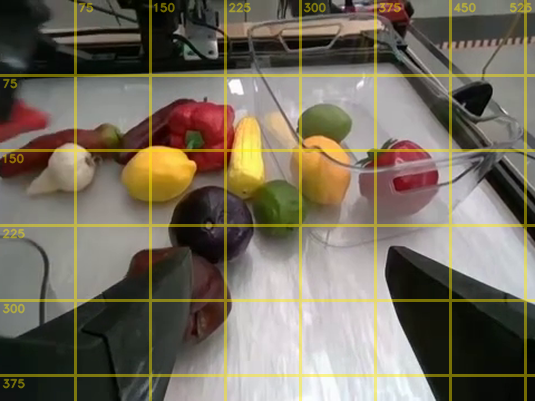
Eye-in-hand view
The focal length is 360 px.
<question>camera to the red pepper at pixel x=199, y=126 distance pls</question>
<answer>0.378 m</answer>
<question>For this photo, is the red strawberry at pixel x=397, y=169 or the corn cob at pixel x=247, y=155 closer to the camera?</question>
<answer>the red strawberry</answer>
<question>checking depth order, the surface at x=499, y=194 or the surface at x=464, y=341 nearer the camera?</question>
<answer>the surface at x=464, y=341</answer>
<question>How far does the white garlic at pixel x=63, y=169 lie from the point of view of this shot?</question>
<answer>0.348 m</answer>
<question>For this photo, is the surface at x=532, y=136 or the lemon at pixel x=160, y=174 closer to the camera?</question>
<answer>the lemon at pixel x=160, y=174</answer>
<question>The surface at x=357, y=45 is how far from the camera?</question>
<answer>0.601 m</answer>
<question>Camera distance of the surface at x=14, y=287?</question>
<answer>0.292 m</answer>
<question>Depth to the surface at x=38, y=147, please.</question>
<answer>0.372 m</answer>
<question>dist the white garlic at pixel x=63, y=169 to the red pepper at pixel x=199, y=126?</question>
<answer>0.140 m</answer>
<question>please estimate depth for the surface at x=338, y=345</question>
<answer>0.274 m</answer>
